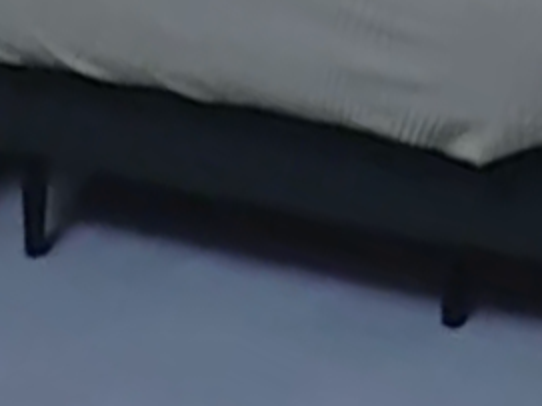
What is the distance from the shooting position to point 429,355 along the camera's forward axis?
144.3cm

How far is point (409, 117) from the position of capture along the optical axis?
117.9 centimetres

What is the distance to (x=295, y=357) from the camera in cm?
147.6

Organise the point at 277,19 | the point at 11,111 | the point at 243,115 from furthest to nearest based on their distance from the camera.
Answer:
the point at 11,111
the point at 243,115
the point at 277,19

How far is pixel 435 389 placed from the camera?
1456mm

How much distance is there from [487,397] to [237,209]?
32.4cm

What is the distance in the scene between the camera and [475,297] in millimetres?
1395

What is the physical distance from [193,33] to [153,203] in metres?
0.314

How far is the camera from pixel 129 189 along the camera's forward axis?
58.14 inches

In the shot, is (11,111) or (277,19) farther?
(11,111)

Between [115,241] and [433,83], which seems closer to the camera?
[433,83]

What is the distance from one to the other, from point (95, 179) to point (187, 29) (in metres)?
0.328

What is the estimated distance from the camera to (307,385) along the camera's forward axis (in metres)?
1.485

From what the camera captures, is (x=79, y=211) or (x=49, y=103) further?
(x=79, y=211)

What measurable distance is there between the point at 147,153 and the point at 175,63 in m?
0.160

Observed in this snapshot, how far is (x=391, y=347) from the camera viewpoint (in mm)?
1445

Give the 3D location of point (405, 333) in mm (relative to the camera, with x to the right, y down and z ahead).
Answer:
(137, 133, 1441)

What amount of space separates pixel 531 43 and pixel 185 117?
0.339m

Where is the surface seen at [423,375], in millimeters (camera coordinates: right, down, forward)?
(157, 178, 1455)

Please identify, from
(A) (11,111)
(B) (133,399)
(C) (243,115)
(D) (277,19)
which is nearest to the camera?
(D) (277,19)

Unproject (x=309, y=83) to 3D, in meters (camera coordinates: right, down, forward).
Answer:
(0.032, -0.101, 1.181)

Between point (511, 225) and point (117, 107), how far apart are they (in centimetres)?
39.0

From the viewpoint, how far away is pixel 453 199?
124.1cm
